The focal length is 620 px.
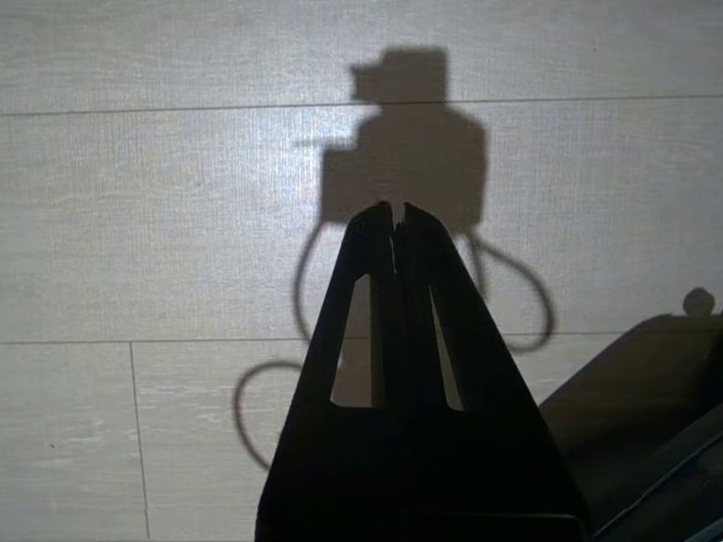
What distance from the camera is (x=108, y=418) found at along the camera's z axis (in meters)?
0.554

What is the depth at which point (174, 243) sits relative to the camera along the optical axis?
51.8 cm

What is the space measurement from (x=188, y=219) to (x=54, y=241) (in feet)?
0.389

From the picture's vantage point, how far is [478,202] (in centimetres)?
51.4

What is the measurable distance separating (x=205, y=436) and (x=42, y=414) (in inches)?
5.93

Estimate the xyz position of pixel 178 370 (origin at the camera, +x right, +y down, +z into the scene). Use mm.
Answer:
(-162, 87, 544)

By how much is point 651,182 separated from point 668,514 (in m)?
0.277

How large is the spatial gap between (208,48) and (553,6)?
0.275m

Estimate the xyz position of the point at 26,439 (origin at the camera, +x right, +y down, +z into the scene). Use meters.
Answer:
(-0.309, 0.155, 0.559)

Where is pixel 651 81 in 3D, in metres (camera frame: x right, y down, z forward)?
(0.232, -0.152, 0.494)

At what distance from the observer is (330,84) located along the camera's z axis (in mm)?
491

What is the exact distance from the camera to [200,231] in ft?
1.693

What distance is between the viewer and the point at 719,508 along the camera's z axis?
318mm

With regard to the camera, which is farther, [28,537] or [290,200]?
[28,537]

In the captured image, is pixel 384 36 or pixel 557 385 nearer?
pixel 384 36

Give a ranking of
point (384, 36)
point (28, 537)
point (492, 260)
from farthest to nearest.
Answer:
1. point (28, 537)
2. point (492, 260)
3. point (384, 36)

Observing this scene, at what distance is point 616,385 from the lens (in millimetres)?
550

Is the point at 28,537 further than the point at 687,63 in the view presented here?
Yes

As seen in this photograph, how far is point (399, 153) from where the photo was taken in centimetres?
50.4

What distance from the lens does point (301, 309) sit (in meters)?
0.533

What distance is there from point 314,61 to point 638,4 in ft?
0.846

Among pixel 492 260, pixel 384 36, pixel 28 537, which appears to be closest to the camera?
pixel 384 36

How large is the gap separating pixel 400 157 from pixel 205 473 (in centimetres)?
33.5
